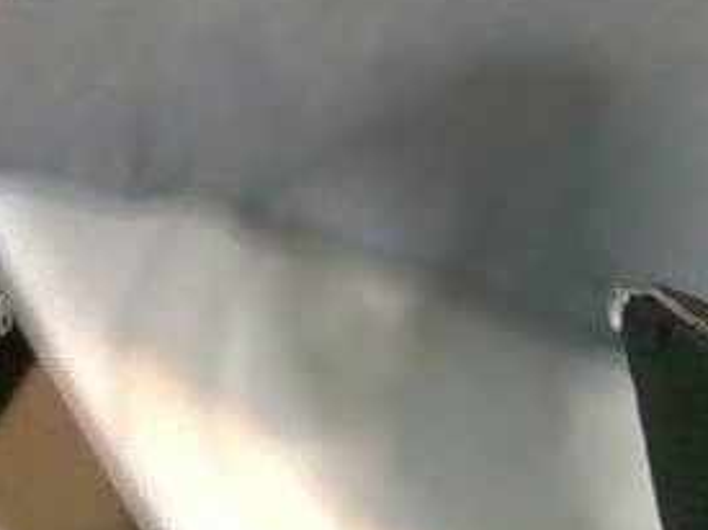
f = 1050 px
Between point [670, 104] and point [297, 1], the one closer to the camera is point [670, 104].
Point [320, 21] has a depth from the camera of 23 centimetres.
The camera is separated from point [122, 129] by 25 centimetres.
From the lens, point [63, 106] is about 26 centimetres away.
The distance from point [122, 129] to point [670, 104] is 13 centimetres.
